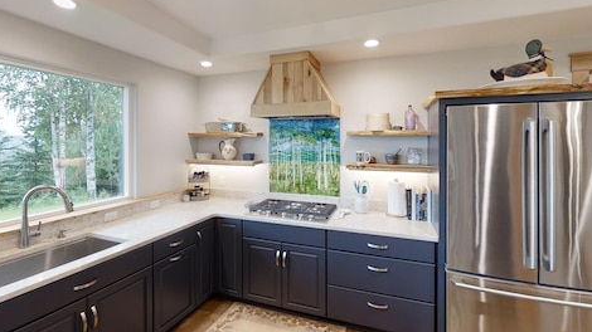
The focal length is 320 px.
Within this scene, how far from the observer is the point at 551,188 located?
2009 mm

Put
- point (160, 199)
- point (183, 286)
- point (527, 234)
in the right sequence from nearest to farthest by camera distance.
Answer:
point (527, 234)
point (183, 286)
point (160, 199)

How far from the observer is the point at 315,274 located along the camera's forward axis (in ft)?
8.57

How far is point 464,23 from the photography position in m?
2.32

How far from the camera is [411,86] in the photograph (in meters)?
3.03

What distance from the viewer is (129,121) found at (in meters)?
2.97

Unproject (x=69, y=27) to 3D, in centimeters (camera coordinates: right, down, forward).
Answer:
(-165, -101, 222)

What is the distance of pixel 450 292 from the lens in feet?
7.28

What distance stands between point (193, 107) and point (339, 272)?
254cm

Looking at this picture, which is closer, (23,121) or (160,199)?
(23,121)

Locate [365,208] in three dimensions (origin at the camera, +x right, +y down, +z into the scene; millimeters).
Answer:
(643, 405, 3007)

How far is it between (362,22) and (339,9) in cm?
22

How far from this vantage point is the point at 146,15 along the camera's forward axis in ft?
7.42

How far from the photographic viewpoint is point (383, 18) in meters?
2.50

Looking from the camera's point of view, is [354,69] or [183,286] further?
[354,69]

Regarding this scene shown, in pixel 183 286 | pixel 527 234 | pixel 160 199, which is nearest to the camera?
pixel 527 234

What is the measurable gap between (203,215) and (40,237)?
3.92ft

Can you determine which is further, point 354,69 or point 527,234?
point 354,69

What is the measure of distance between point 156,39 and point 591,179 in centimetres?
309

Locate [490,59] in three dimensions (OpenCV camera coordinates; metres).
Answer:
(1.63, -0.89, 2.83)

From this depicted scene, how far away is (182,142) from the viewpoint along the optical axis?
11.8 ft

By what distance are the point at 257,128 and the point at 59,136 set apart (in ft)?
6.13

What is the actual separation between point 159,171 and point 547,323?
3388mm
